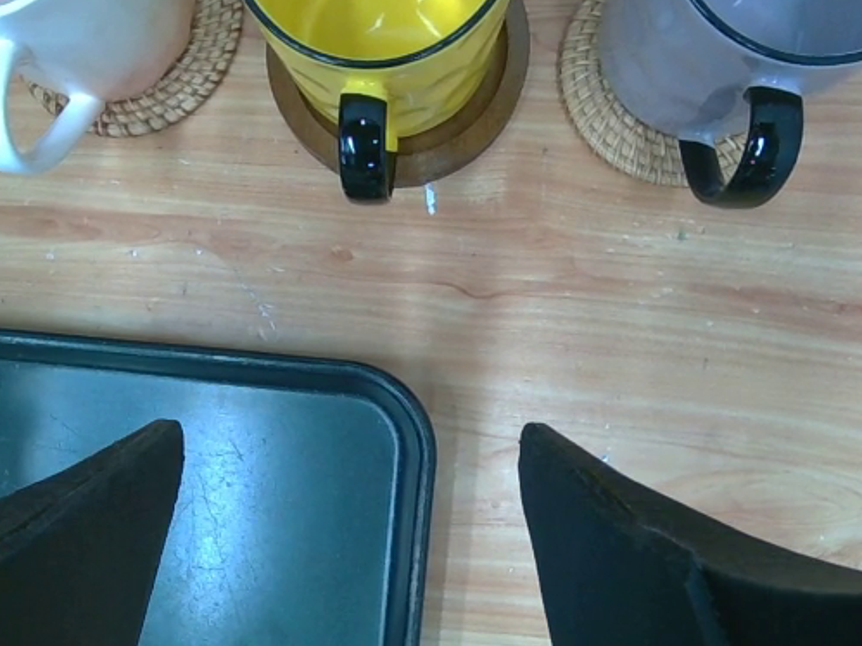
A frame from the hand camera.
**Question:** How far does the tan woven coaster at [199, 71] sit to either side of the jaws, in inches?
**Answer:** 3 in left

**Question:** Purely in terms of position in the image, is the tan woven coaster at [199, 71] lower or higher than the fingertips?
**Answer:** higher

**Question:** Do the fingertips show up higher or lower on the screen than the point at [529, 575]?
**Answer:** higher

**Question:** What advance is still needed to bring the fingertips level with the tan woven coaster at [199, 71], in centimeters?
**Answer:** 20 cm

